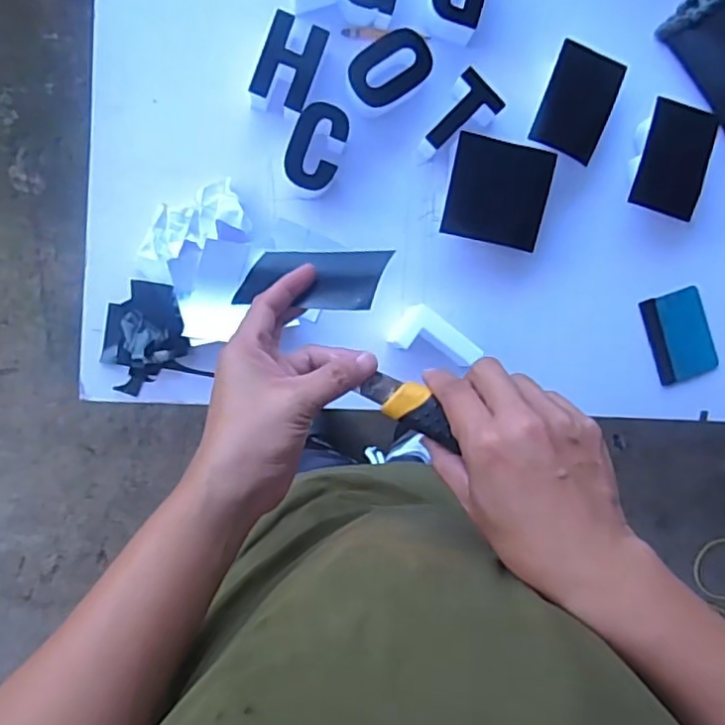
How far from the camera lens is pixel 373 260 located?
445 mm

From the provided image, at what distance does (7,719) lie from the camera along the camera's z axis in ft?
1.031

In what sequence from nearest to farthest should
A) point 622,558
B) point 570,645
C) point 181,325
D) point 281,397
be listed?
point 570,645 → point 622,558 → point 281,397 → point 181,325

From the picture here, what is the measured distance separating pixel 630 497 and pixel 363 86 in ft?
4.088

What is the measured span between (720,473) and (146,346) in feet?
4.503

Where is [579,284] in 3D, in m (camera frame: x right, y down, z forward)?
(0.234, -0.084, 0.678)

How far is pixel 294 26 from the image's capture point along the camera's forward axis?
61.6 cm

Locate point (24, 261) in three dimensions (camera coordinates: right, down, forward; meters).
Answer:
(-0.700, -0.209, 1.300)

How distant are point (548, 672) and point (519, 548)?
7.4 cm

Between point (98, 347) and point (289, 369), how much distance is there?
283 millimetres

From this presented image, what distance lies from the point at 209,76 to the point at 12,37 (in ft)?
2.964

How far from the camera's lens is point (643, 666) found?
0.320 metres

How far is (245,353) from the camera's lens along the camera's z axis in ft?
1.284

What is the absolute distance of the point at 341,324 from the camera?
2.143 ft

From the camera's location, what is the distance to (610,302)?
68.9cm

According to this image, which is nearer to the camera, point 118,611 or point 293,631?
point 293,631

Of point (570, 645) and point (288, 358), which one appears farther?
point (288, 358)

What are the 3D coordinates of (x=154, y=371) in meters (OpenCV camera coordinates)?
(-0.205, 0.009, 0.617)

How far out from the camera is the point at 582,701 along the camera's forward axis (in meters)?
0.268

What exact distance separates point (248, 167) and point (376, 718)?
1.726 feet

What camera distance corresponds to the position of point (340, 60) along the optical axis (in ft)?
2.078

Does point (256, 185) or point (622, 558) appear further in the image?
point (256, 185)

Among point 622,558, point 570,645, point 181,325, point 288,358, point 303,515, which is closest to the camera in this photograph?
point 570,645
